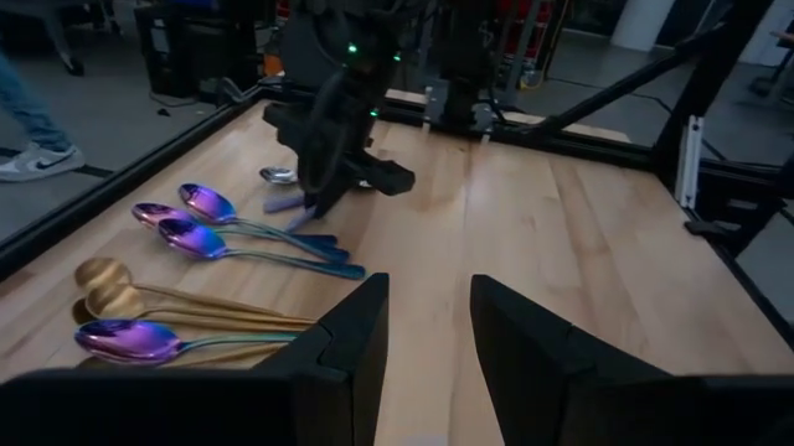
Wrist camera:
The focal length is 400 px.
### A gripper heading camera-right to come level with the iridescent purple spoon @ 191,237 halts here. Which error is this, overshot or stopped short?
overshot

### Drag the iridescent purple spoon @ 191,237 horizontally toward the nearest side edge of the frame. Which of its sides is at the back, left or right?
right

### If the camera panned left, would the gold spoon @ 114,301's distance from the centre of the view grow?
no

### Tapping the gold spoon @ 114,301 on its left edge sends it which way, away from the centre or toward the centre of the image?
toward the centre

